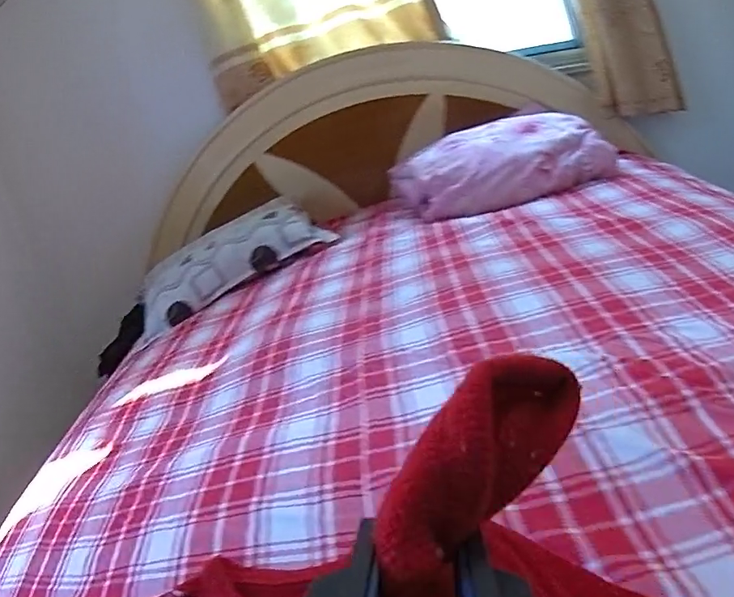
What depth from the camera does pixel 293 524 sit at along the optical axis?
440 millimetres

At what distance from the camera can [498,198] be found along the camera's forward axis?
117.7cm

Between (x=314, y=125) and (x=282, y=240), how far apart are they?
1.666ft

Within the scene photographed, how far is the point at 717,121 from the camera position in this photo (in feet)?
4.881

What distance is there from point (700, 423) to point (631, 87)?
4.866 ft

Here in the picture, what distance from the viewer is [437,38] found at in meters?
1.529

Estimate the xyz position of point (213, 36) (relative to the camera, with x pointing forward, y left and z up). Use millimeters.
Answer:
(1538, 551, 958)

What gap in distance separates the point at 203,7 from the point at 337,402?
61.71 inches

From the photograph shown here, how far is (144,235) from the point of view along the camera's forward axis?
6.061ft

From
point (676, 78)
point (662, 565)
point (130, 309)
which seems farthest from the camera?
point (130, 309)

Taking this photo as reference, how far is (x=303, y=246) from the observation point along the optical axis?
137.5cm

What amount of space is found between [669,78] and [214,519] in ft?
6.029

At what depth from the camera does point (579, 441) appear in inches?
15.92

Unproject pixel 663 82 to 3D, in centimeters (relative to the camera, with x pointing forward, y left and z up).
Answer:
(140.2, -98.2, 82.3)

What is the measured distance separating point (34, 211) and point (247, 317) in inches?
57.69

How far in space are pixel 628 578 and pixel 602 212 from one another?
852mm

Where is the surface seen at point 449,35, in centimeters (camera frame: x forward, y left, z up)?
(152.2, -25.1, 92.0)

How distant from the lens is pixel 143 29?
1.560 metres

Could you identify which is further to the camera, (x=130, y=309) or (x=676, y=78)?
(x=130, y=309)

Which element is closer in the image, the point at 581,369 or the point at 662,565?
the point at 662,565

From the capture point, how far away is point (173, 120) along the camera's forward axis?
1.692 metres

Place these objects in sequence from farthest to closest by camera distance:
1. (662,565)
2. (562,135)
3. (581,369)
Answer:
(562,135) → (581,369) → (662,565)

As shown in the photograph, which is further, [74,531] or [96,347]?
[96,347]
